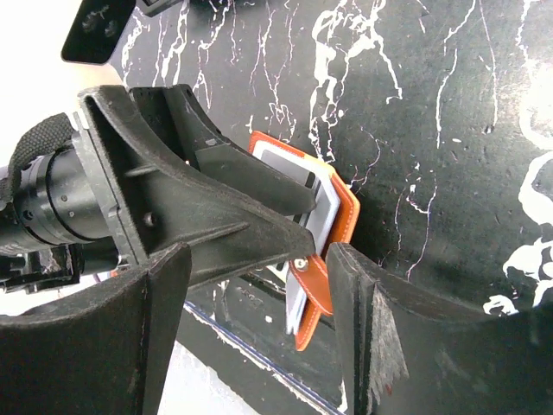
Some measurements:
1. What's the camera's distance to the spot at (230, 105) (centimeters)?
The depth of the spot at (230, 105) is 31.5 cm.
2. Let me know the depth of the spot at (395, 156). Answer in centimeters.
From where the picture was taken, the spot at (395, 156) is about 21.4 cm away.
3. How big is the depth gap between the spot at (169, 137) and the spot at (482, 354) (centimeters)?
The difference in camera distance, the spot at (169, 137) minus the spot at (482, 354), is 16.0 cm.
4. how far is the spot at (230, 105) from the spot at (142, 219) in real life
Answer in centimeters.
Between the spot at (142, 219) and the spot at (230, 105), the distance is 19.1 cm.
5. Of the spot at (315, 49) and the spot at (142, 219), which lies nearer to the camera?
For the spot at (315, 49) versus the spot at (142, 219), closer to the camera is the spot at (142, 219).
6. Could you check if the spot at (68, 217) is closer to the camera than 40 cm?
Yes
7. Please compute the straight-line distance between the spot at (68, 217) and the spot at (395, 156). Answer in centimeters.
The spot at (68, 217) and the spot at (395, 156) sit about 19.6 cm from each other.
